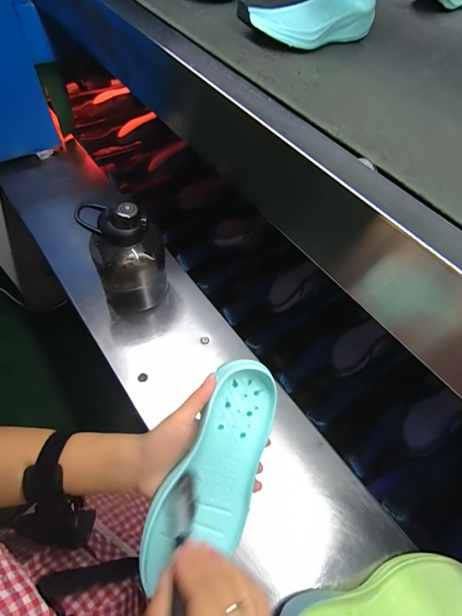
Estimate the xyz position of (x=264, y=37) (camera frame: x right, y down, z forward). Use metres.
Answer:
(0.045, -0.360, 0.429)

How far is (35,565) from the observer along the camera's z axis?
0.342 m

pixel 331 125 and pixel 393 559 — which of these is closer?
pixel 331 125

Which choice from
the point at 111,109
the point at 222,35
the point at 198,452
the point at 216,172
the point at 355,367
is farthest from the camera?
the point at 111,109

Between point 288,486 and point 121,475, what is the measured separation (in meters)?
0.327

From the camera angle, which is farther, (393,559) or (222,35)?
(393,559)

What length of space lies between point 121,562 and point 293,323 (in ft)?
1.715

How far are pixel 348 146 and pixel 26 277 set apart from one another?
117.2 cm

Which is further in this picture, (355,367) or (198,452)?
(355,367)

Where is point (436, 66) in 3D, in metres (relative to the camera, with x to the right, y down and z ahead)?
(0.289, -0.340, 0.454)

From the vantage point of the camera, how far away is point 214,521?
11.97 inches

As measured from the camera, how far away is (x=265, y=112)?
0.321 meters

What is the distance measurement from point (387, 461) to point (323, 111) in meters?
0.599

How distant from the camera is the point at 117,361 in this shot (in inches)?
23.77

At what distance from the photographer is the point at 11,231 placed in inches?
39.74

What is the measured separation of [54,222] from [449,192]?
78.8 centimetres

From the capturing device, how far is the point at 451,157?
317mm

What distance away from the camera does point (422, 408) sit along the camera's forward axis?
0.619m

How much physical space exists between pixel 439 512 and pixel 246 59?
2.490ft

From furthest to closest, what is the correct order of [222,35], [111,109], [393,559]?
[111,109] > [393,559] > [222,35]

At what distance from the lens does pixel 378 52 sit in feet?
1.527

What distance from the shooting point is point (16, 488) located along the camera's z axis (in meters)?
0.311

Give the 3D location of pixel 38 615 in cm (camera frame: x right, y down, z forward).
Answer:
(-13.4, 21.5, 22.5)
